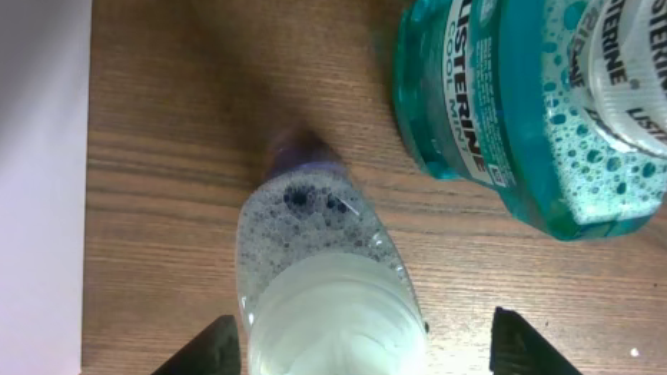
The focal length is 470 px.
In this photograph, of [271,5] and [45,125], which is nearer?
[45,125]

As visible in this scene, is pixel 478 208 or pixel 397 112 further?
pixel 478 208

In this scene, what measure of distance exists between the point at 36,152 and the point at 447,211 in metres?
0.176

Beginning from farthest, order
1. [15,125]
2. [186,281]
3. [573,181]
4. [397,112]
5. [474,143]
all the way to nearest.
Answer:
[186,281] > [397,112] > [15,125] > [474,143] > [573,181]

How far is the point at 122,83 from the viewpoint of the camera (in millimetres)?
210

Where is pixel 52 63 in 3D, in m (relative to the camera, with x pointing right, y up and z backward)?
(-0.105, 0.047, -0.175)

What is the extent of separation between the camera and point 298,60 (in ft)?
0.699

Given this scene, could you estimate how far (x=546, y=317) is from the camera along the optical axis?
244 millimetres

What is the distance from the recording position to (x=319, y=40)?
21.2cm

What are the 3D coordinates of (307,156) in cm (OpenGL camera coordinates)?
(-1.2, 1.5, -22.1)

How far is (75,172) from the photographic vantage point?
0.665 ft

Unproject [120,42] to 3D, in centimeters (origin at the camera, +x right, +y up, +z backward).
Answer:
(-9.4, 6.5, -20.7)

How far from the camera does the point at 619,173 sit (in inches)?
3.57

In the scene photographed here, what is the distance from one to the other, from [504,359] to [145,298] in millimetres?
189

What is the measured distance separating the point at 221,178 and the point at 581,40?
0.571 ft

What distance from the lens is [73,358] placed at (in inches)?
8.81

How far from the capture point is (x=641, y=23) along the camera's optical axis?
6.2 centimetres

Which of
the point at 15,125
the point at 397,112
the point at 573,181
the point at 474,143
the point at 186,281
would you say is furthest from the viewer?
the point at 186,281

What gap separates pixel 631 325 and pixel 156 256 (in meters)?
0.252

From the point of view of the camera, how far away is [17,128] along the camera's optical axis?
0.157 m

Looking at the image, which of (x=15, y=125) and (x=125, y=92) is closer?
(x=15, y=125)

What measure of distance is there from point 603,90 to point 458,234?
167 mm
